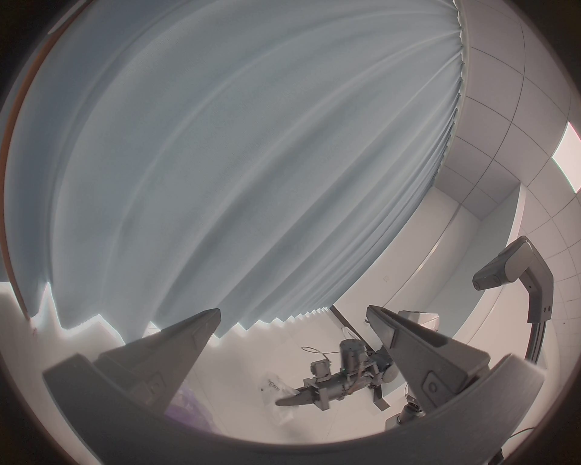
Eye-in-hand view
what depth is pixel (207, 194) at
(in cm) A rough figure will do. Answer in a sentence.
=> From the viewpoint of this photo, pixel (207, 194) is 21 centimeters away.
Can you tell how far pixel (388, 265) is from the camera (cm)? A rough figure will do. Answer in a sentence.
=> The z-distance from the camera to pixel (388, 265) is 224 centimeters.
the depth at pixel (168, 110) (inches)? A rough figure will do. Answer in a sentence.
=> In this image, the depth of pixel (168, 110) is roughly 6 inches.
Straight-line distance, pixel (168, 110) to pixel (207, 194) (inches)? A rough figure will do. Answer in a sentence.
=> Pixel (168, 110) and pixel (207, 194) are 6 inches apart.
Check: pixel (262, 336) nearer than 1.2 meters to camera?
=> yes
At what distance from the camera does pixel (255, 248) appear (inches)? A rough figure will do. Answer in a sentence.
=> The z-distance from the camera to pixel (255, 248) is 14 inches.
